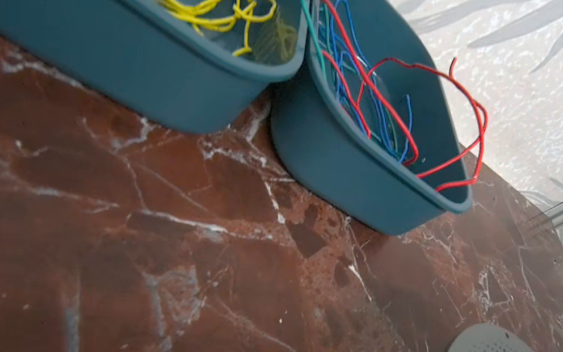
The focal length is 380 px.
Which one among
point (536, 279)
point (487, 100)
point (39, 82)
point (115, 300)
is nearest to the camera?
point (115, 300)

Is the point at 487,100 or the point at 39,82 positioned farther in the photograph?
the point at 487,100

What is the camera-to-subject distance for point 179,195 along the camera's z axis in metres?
0.208

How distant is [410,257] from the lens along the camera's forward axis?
12.09 inches

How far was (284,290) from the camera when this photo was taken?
213 mm

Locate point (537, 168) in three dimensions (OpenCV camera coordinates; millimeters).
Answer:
(486, -15, 658)

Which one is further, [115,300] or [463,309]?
[463,309]

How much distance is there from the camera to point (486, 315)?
0.334 metres

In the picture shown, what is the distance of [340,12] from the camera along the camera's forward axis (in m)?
0.399

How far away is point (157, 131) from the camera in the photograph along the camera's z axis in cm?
22.2

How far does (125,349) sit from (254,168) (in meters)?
0.125

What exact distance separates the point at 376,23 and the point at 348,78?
0.064 meters

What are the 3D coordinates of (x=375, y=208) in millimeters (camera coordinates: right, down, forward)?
(67, 22, 262)

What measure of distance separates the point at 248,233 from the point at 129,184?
6.3cm

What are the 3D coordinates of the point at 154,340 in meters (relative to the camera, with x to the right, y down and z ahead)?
(-0.051, 0.063, 0.161)

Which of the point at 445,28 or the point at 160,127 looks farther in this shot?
the point at 445,28

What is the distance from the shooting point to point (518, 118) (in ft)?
1.898

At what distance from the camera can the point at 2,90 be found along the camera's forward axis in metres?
0.187

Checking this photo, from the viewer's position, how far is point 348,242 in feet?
0.881

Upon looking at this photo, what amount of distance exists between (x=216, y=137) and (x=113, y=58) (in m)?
0.072

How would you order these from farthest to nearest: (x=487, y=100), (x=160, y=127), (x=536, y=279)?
(x=487, y=100), (x=536, y=279), (x=160, y=127)

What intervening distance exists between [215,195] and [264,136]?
0.067m

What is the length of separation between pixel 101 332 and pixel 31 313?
0.023 m
